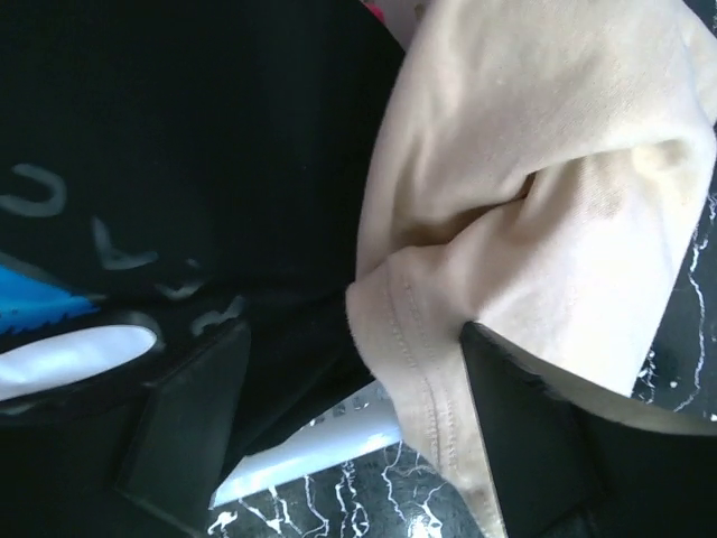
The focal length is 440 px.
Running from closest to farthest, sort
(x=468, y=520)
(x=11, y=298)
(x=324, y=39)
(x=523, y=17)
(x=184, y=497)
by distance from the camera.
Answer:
(x=184, y=497) → (x=523, y=17) → (x=324, y=39) → (x=11, y=298) → (x=468, y=520)

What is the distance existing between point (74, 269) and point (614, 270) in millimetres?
208

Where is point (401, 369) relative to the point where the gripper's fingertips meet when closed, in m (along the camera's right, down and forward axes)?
(0.017, 0.016, 0.010)

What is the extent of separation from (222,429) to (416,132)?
0.110m

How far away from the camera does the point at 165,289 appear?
187 mm

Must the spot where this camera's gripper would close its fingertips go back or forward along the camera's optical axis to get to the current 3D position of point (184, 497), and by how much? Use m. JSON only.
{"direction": "back", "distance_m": 0.055}

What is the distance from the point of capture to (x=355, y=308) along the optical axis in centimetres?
15.9

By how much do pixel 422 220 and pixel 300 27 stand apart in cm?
8.1

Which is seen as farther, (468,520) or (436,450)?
(468,520)

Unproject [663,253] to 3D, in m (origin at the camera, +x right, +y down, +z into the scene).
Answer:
(0.119, -0.008, 0.169)

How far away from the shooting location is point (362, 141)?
0.176m

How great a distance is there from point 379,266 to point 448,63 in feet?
0.236

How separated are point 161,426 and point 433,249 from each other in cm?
10.6

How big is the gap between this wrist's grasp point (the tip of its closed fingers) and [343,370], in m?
0.054

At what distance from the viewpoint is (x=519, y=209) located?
0.151m

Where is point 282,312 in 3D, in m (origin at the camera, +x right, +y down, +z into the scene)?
(-0.034, 0.017, 0.190)

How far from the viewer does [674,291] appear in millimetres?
304

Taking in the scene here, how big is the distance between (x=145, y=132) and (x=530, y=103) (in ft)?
0.425

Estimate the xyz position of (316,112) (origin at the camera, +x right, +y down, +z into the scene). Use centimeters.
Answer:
(-1.7, -6.1, 16.6)

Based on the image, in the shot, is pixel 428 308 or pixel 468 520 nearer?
pixel 428 308

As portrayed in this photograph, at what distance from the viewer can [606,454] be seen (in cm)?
6.3

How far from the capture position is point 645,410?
76mm

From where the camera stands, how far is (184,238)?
173 millimetres

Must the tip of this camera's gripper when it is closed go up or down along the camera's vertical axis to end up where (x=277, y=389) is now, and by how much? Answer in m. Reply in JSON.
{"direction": "down", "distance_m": 0.030}

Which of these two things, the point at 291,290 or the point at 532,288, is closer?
the point at 532,288

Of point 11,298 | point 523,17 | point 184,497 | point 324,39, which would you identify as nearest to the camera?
point 184,497

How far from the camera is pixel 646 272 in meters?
0.164
